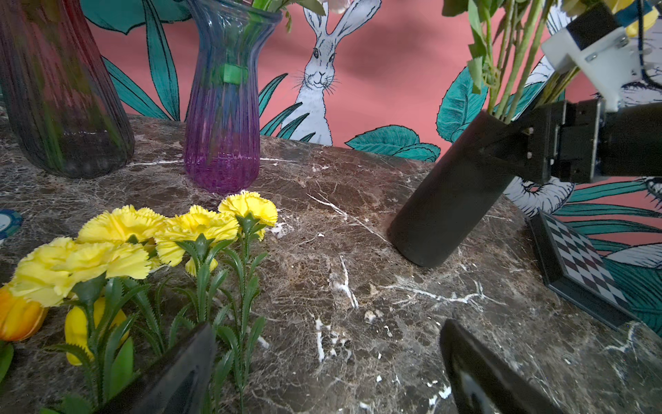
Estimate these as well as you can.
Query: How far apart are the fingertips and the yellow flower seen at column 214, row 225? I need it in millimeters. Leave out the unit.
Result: 175
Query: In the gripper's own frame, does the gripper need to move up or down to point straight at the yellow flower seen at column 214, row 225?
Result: down
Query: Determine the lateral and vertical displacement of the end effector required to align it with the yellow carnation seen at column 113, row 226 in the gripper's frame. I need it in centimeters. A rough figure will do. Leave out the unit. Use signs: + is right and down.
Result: [-19, 2]
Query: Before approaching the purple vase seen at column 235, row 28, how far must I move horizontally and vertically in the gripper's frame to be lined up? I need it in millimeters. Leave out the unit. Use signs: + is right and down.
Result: [-89, -127]
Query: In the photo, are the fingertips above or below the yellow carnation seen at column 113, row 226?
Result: below
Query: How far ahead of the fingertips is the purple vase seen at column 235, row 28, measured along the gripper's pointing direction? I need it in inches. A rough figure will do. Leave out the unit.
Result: 9
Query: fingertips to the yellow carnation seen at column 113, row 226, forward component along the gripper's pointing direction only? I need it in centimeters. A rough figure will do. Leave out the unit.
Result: 11
